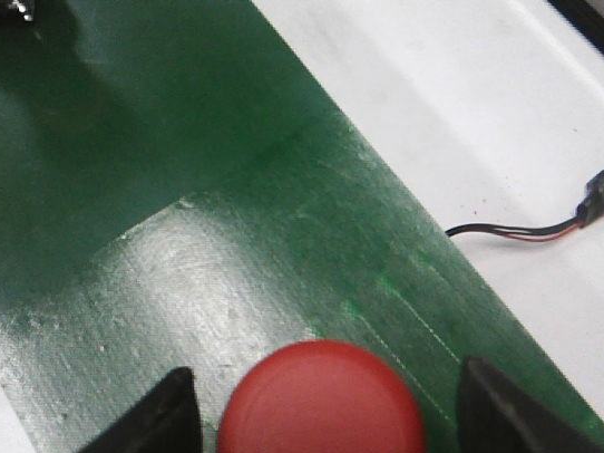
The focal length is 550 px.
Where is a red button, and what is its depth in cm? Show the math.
Pixel: (321, 432)
Edges: (218, 437), (424, 437)
Span in pixels = 424 - 218 = 206 px
Real span ≈ 4.3 cm
Distance from the camera = focal length × real span / span in pixels = 550 × 4.3 / 206 = 11.5 cm
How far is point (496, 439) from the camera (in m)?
0.095
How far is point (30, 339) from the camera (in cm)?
17.8
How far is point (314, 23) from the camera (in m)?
0.312
